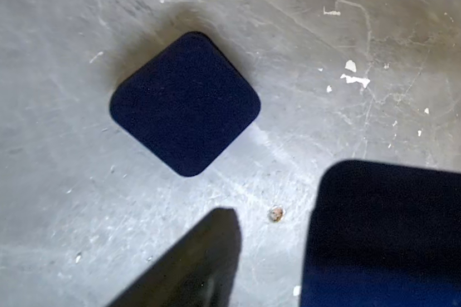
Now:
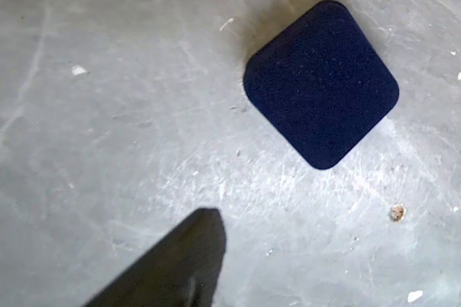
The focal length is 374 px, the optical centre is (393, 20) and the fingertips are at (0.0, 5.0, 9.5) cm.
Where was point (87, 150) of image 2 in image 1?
out of view
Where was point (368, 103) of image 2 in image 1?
[229, 115]
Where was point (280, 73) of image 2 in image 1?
[142, 95]
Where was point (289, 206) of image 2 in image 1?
[167, 214]
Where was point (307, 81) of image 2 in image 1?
[168, 101]
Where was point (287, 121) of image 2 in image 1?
[152, 137]
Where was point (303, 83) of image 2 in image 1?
[164, 102]
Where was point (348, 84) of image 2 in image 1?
[209, 101]
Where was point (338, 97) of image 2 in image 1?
[199, 113]
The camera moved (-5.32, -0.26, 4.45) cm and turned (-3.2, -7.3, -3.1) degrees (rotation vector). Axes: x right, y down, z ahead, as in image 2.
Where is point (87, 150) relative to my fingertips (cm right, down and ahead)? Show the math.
In image 1: out of view, so can't triangulate
Estimated depth ≈ 14.8 cm
Right of the camera ≈ -12.2 cm
Down from the camera ≈ 4.9 cm
From the fingertips = (right, down, depth) - fingertips = (-12.2, 4.9, 14.8) - (0.0, 5.0, 9.5) = (-12.2, -0.1, 5.3) cm
Would the fingertips close on that exact spot? no
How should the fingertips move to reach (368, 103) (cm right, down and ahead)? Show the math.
In image 1: (229, 115)
Lens distortion: small
Corrected for the turn = (229, 115) rotated by (3.2, 7.3, 3.1) degrees = (281, 82)
Parallax in x = 281 - 368 = -87 px
Pixels from centre = 281 - 393 = -112 px
Depth = (focal length · move right - pixels from centre · move ahead) / parallax = (374 · (-5.32) - (-112) · 4.45) / (-87) = (-1989.68 - (-498.4)) / (-87) = -1491.28 / (-87) = 17.1 cm
Right of the camera ≈ -1.1 cm
Down from the camera ≈ 3.6 cm
From the fingertips = (right, down, depth) - fingertips = (-1.1, 3.6, 17.1) - (0.0, 5.0, 9.5) = (-1.1, -1.4, 7.6) cm
Would the fingertips close on that exact spot? no
